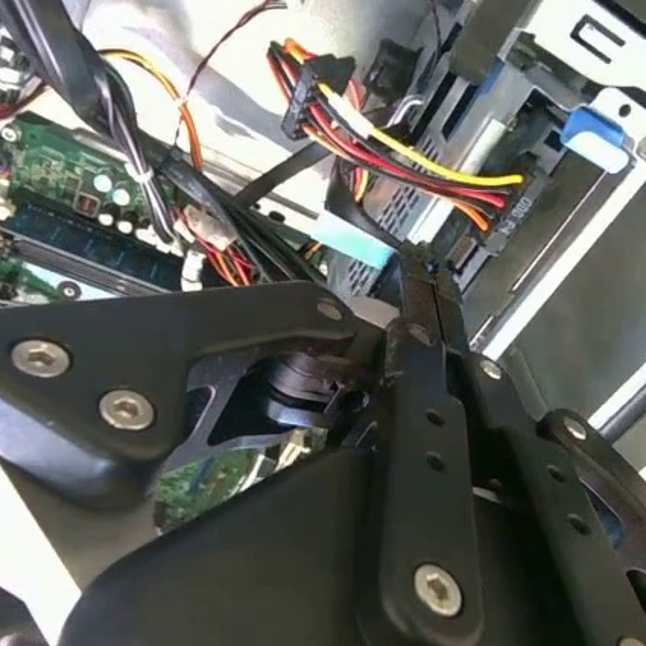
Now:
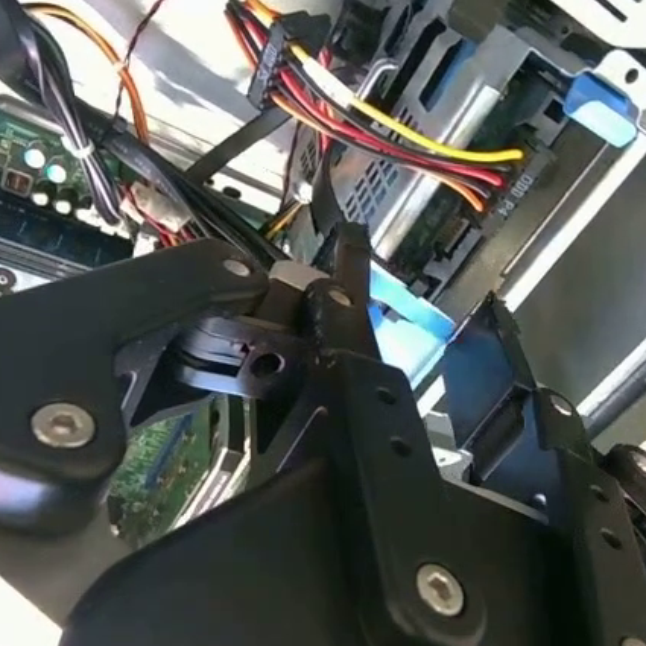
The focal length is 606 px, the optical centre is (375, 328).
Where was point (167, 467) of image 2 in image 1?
[209, 474]
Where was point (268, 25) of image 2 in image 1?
[301, 66]
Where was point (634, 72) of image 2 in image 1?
[627, 107]
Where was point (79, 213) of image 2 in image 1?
[139, 233]
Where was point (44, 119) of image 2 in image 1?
[112, 148]
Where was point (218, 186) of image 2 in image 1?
[264, 210]
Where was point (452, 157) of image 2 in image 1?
[461, 182]
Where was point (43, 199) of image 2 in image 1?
[108, 220]
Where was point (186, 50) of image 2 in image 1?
[239, 88]
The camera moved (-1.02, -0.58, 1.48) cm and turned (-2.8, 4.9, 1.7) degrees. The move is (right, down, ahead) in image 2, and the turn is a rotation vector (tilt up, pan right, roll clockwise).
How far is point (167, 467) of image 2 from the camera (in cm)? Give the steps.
Match in image 1: (209, 474)
Lens distortion: small
Corrected for the turn = (209, 474) rotated by (2.8, -4.9, -1.7) degrees = (158, 452)
Shift in y = 452 - 467 = -15 px
Pixels from centre = 452 - 328 = 124 px
Depth = (focal length * move down - pixels from centre * move ahead) / shift = (606 * (-0.58) - 124 * 1.48) / (-15) = (-351.48 - 183.52) / (-15) = -535 / (-15) = 35.7 cm
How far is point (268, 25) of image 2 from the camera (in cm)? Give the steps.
Match in image 1: (301, 66)
Lens distortion: small
Corrected for the turn = (301, 66) rotated by (2.8, -4.9, -1.7) degrees = (237, 29)
Shift in x = 237 - 268 = -31 px
Pixels from centre = 237 - 375 = -138 px
Depth = (focal length * move right - pixels from centre * move ahead) / shift = (606 * (-1.02) - (-138) * 1.48) / (-31) = (-618.12 - (-204.24)) / (-31) = -413.88 / (-31) = 13.4 cm
